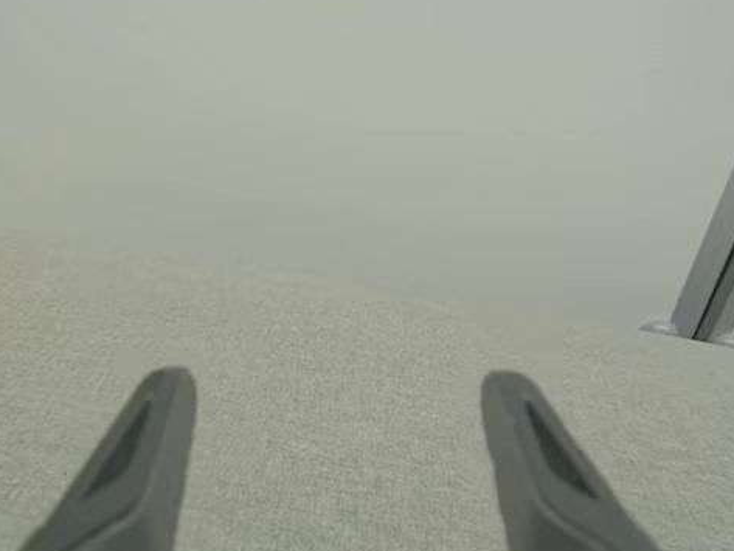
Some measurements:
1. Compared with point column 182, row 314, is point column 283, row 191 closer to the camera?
No.
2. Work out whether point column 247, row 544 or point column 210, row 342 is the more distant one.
point column 210, row 342
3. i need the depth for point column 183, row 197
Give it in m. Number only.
0.779
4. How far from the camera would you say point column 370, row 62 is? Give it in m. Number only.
0.702
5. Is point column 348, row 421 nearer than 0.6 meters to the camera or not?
Yes.
